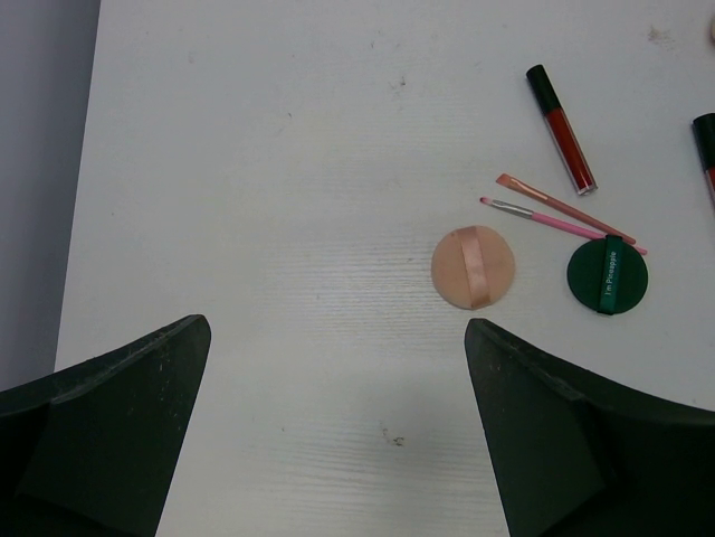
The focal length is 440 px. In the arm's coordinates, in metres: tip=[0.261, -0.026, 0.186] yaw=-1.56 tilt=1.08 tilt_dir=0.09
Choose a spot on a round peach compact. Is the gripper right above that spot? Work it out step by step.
Round peach compact: at (473, 260)
Spot straight below the gripper: (379, 345)
Gap right in the picture ≈ 0.067 m
Gap up in the picture ≈ 0.058 m
Picture right, in the arm's axes = (cos(yaw), sin(yaw)) = (cos(-1.56), sin(-1.56)) = (0.011, -1.000)
Picture up, in the arm's axes = (-sin(yaw), cos(yaw)) = (1.000, 0.011)
Move = gap right * picture right + gap up * picture up = 0.067 * (0.011, -1.000) + 0.058 * (1.000, 0.011) = (0.059, -0.066) m
Target = tip + move = (0.261, -0.026) + (0.059, -0.066) = (0.320, -0.092) m
Length of the move = sqrt(0.059^2 + (-0.066)^2) = 0.089 m
Lined up (within 0.02 m)? 0.089 >= 0.02, so no
